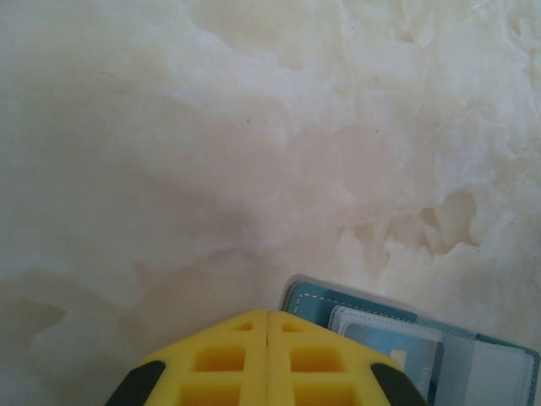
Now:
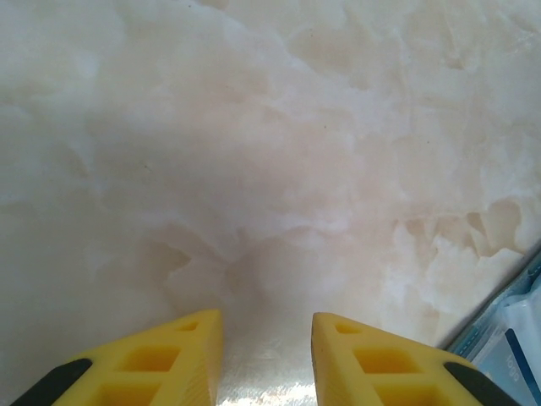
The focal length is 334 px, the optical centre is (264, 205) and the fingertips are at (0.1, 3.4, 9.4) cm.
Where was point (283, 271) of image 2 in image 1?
[201, 308]
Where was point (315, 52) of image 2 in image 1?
[231, 23]
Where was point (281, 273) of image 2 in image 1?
[198, 311]
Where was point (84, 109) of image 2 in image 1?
out of view
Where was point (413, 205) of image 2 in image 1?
[361, 207]
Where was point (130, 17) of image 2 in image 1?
out of view
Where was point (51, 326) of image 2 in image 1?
out of view
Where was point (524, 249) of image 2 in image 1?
[479, 240]
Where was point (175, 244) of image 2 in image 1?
[40, 297]
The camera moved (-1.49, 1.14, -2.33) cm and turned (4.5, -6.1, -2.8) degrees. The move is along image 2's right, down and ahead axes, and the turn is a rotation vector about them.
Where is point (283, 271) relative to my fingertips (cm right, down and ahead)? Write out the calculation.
Same point in image 1: (201, 308)
Lens distortion: small
Without the rotation = (201, 308) rotated by (-4.5, 6.1, 2.8) degrees = (230, 333)
Disparity in y = 333 − 271 = 62 px
Pixels from centre = 333 − 205 = 128 px
Depth = (focal length × move down − pixels from centre × move ahead) / disparity = (334 × 1.14 − 128 × (-2.33)) / 62 = (380.76 − (-298.24)) / 62 = 679 / 62 = 11.0 cm
Right of the camera = (x − centre x) × depth / focal length = (283 − 264) × 11.0 / 334 = 0.6 cm
Down from the camera = (y − centre y) × depth / focal length = (271 − 205) × 11.0 / 334 = 2.2 cm
From the fingertips = (right, down, depth) − fingertips = (0.6, 2.2, 11.0) − (0.1, 3.4, 9.4) = (0.5, -1.2, 1.6) cm
Is that point where the fingertips would close? no
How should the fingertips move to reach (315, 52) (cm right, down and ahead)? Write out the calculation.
Same point in image 1: (231, 23)
Lens distortion: small
Without the rotation = (231, 23) rotated by (-4.5, 6.1, 2.8) degrees = (275, 56)
Disparity in x = 275 − 315 = -40 px
Pixels from centre = 275 − 264 = 11 px
Depth = (focal length × move right − pixels from centre × move ahead) / disparity = (334 × (-1.49) − 11 × (-2.33)) / (-40) = (-497.66 − (-25.63)) / (-40) = -472.03 / (-40) = 11.8 cm
Right of the camera = (x − centre x) × depth / focal length = (315 − 264) × 11.8 / 334 = 1.8 cm
Down from the camera = (y − centre y) × depth / focal length = (52 − 205) × 11.8 / 334 = -5.4 cm
From the fingertips = (right, down, depth) − fingertips = (1.8, -5.4, 11.8) − (0.1, 3.4, 9.4) = (1.7, -8.8, 2.4) cm
Is that point where the fingertips would close? no
